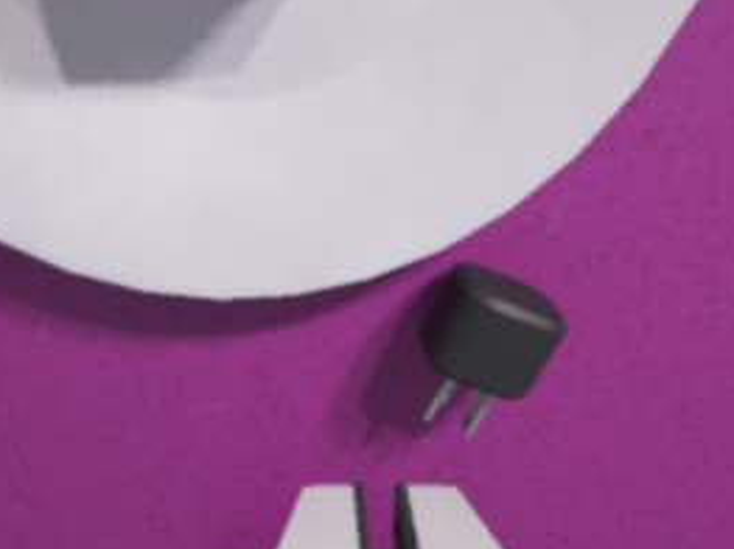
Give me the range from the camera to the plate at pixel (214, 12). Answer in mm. Roughly 168 millimeters.
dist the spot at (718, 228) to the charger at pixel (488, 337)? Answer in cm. They're about 8 centimeters apart.
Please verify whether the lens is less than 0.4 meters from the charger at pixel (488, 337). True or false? true
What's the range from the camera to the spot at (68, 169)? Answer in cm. 17 centimeters, roughly.
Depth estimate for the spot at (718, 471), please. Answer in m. 0.24 meters.
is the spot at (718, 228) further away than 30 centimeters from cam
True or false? false
